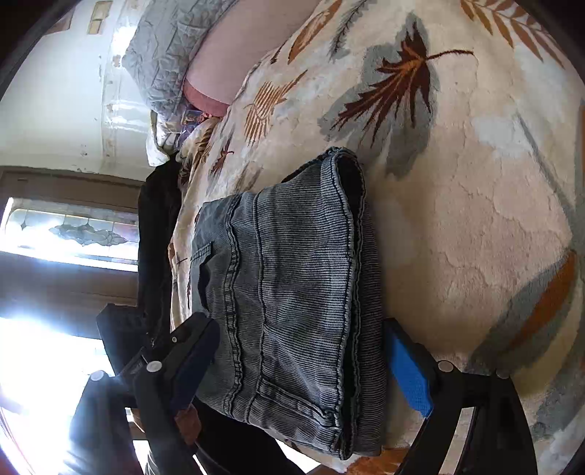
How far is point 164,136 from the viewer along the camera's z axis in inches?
25.48

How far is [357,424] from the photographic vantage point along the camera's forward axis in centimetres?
9.1

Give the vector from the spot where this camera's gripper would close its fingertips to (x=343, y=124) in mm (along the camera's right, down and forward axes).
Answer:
(33, -132, 11)

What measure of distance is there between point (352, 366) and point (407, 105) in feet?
0.48

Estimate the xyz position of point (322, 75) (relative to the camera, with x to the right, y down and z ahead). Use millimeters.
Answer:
(26, -182, 171)

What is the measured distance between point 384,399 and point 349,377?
25mm

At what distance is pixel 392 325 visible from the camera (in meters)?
0.09

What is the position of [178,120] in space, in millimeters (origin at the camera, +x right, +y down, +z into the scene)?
(-413, -477, 601)

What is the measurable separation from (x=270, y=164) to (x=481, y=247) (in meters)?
0.20

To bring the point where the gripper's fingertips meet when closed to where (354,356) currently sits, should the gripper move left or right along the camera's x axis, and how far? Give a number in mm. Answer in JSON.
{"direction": "right", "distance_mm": 26}

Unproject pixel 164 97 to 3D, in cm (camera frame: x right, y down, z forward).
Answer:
(-42.0, -51.0, 49.0)

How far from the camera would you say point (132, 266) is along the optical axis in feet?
3.46

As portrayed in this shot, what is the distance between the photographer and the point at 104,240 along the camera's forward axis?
3.123 ft

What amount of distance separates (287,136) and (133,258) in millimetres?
1283

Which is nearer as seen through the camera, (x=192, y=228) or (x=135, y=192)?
(x=192, y=228)

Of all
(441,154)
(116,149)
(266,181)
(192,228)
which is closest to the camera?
(441,154)

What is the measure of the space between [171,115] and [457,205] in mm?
841

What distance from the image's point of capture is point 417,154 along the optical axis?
9.4 cm

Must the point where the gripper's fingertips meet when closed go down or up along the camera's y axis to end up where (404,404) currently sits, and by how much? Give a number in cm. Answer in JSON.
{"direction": "down", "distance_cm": 3.8}

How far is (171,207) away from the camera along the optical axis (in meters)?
0.73

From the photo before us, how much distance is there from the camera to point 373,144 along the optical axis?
117mm

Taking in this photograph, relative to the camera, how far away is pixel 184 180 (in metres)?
0.70

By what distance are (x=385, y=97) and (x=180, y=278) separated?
0.53m

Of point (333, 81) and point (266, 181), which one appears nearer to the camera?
point (333, 81)

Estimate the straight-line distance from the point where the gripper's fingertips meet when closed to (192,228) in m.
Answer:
0.46

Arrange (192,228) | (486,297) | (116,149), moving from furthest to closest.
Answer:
(116,149) > (192,228) > (486,297)
